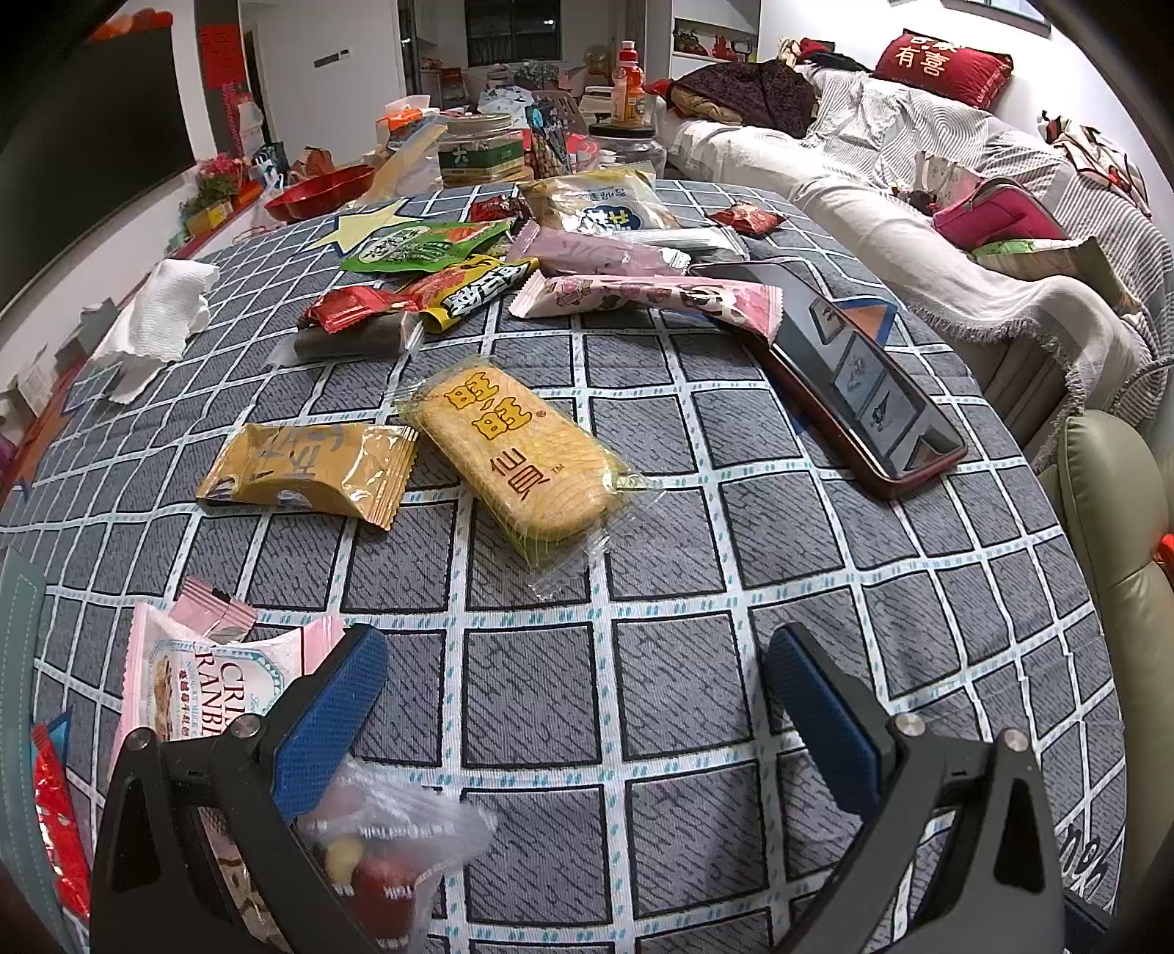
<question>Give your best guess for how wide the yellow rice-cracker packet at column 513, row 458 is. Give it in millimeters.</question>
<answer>Something like 37 millimeters.</answer>
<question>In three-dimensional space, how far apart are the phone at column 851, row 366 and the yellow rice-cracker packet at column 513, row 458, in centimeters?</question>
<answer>Straight line: 15.5 centimeters.</answer>
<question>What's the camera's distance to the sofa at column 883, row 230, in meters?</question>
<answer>It's about 0.768 meters away.</answer>
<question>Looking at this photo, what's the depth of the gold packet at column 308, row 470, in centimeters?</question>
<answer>13.5 centimeters from the camera.</answer>
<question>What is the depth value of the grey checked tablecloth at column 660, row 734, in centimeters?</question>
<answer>10.0 centimeters.</answer>
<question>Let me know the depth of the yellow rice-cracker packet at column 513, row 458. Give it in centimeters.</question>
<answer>13.4 centimeters or so.</answer>
